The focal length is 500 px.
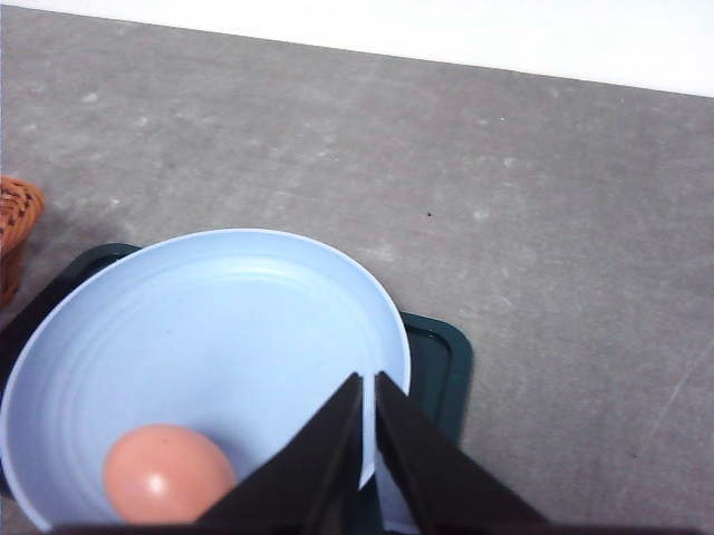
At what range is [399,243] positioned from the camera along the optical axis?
1.229 ft

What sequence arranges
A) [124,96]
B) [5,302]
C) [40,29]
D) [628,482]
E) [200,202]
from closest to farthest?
1. [628,482]
2. [5,302]
3. [200,202]
4. [124,96]
5. [40,29]

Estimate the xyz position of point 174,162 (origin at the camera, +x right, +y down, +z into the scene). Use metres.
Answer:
(-0.167, -0.091, 0.442)

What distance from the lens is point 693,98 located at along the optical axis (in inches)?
21.81

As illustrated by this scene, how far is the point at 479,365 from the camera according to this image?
300 millimetres

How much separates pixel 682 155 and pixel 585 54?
0.553 ft

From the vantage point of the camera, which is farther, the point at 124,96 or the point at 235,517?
the point at 124,96

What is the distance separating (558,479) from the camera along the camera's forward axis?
253 millimetres

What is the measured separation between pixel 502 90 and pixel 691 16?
19.6 cm

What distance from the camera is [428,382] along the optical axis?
0.29 meters

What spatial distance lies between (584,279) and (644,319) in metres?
0.04

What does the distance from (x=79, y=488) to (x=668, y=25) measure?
2.086 feet

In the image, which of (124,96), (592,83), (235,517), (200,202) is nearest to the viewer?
(235,517)

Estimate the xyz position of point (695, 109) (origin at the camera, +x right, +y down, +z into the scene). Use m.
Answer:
(0.348, -0.166, 0.535)

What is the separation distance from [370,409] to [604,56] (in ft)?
1.92

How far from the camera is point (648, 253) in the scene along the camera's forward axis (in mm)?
373

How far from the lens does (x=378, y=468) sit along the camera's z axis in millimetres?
104

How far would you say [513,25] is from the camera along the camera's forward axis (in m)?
0.56

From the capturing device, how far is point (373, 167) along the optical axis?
0.44m

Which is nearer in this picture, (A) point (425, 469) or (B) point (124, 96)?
(A) point (425, 469)

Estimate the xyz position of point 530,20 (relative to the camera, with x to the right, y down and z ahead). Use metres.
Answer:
(0.179, -0.269, 0.554)

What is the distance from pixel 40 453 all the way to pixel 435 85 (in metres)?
0.49
